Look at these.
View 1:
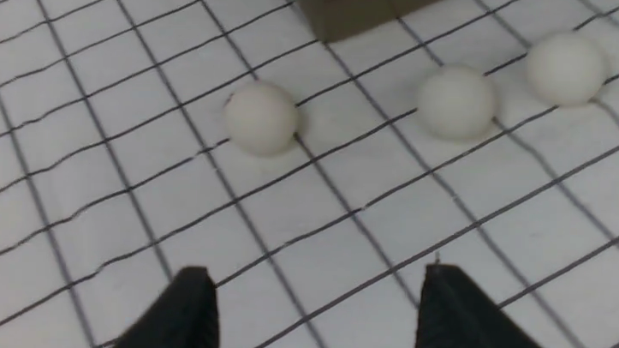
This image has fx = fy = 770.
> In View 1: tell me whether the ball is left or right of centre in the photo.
Right.
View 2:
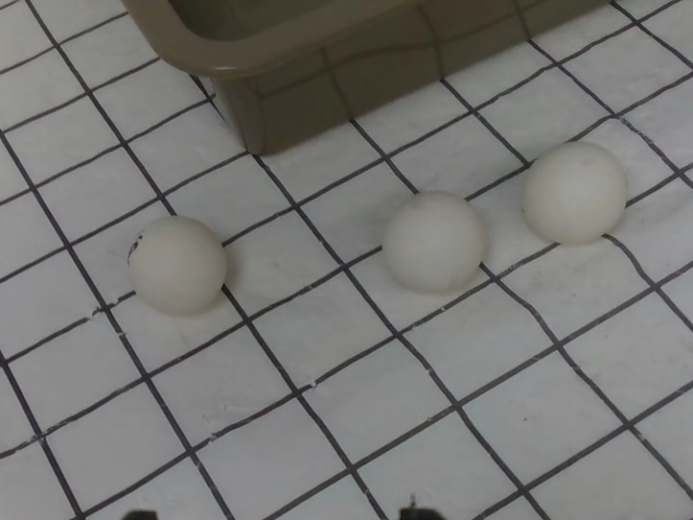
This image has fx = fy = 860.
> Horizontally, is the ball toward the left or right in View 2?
Left.
